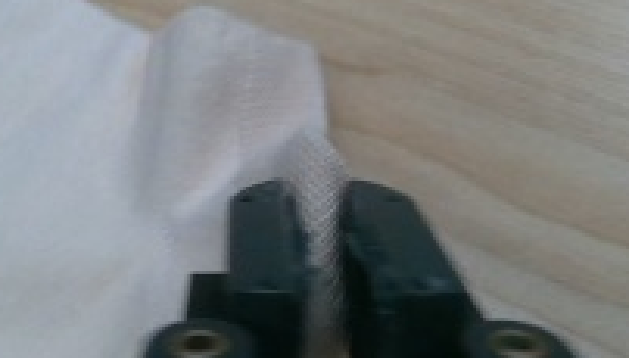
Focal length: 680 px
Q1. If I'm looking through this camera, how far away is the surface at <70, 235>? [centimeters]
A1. about 11.8 centimeters

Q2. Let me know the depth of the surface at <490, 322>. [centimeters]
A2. about 7.5 centimeters

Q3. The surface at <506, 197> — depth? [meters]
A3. about 0.133 meters

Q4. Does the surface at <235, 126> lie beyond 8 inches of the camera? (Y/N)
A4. N

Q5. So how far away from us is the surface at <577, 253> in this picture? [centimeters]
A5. about 12.6 centimeters

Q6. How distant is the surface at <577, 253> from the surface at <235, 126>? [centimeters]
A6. about 6.8 centimeters

